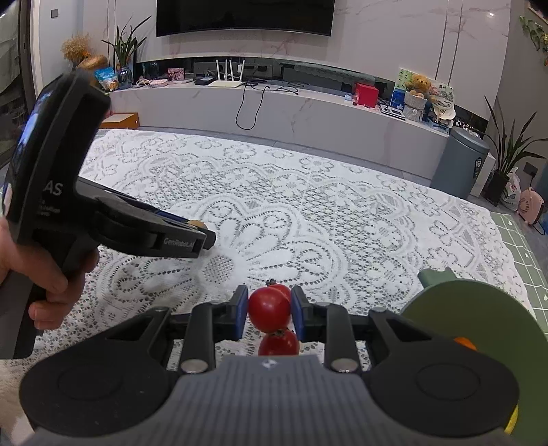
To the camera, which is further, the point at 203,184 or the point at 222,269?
the point at 203,184

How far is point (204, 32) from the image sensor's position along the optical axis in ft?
4.384

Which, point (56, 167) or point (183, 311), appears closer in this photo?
point (56, 167)

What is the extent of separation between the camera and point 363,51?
121.5 centimetres

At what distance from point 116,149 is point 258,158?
1.001ft

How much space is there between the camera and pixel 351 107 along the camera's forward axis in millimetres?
1257

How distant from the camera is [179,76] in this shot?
1.597 m

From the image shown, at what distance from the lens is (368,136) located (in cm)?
132.9

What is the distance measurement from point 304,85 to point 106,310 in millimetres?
1729

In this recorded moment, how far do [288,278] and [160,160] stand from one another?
0.318m

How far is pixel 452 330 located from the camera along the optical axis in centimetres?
16.2

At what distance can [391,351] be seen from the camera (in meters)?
0.058

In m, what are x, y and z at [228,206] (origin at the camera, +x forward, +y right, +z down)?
(0.326, -0.052, -0.031)

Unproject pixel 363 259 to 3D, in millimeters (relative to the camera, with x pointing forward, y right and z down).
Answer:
(273, 105, 31)

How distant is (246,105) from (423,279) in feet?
4.920

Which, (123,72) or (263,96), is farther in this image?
(123,72)

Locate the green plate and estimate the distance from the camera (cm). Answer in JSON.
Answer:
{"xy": [480, 329], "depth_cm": 15.1}

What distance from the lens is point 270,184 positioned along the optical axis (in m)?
0.371
